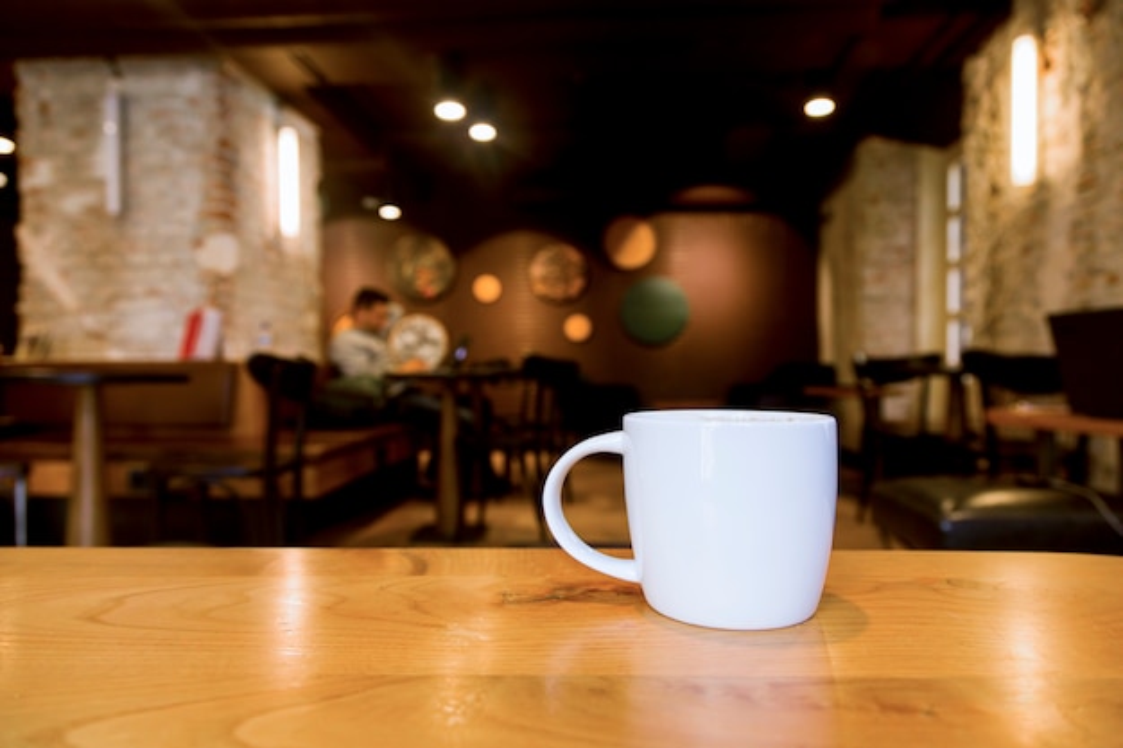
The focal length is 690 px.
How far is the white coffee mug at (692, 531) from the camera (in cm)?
36.7
